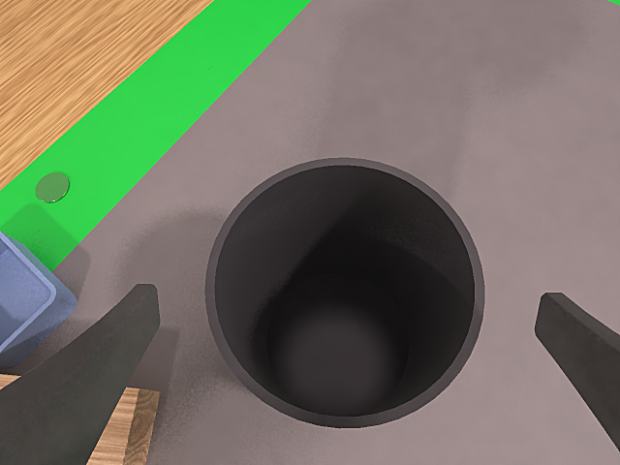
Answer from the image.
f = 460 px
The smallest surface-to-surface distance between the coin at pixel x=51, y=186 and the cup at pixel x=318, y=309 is 168 millimetres.
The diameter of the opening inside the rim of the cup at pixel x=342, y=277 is 85 millimetres.
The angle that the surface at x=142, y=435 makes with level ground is 90 degrees.
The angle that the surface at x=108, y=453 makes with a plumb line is 90 degrees.
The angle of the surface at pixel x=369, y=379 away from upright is 90 degrees.
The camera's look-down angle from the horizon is 68 degrees.
